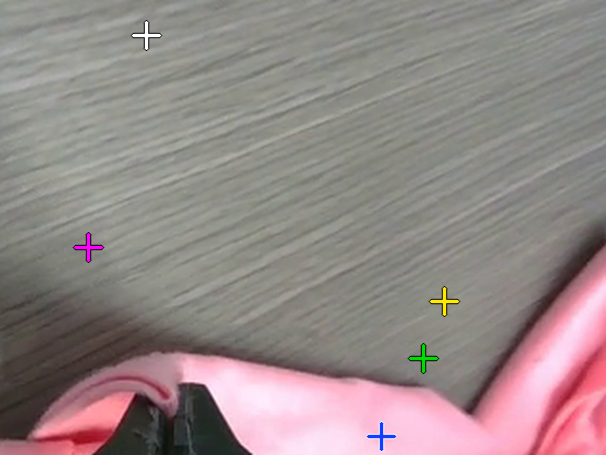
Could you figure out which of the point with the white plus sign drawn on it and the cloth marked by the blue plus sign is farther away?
the cloth marked by the blue plus sign

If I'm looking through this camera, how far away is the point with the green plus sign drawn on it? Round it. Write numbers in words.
twenty-six centimetres

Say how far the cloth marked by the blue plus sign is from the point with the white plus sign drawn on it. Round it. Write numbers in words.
fourteen centimetres

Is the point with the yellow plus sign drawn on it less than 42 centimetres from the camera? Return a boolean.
true

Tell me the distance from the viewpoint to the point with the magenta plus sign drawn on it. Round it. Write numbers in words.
sixteen centimetres

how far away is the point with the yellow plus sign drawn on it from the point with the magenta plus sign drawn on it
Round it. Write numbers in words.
fourteen centimetres

